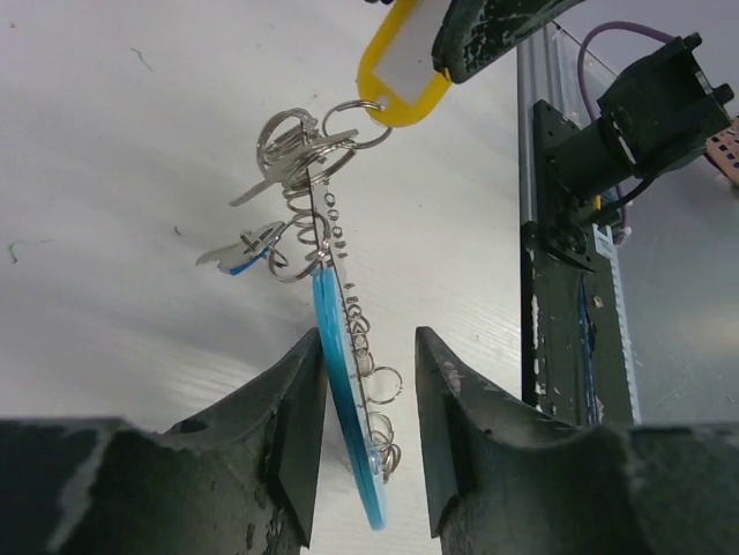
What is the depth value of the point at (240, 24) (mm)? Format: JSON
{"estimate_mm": 308}
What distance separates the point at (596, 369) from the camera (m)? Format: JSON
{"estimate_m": 0.371}
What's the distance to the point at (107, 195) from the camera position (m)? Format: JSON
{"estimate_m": 0.218}
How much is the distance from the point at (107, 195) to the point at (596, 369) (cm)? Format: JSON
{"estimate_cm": 36.8}
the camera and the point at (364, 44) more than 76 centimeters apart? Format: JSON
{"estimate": false}
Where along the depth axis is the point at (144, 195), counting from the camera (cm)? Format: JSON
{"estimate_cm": 22.8}
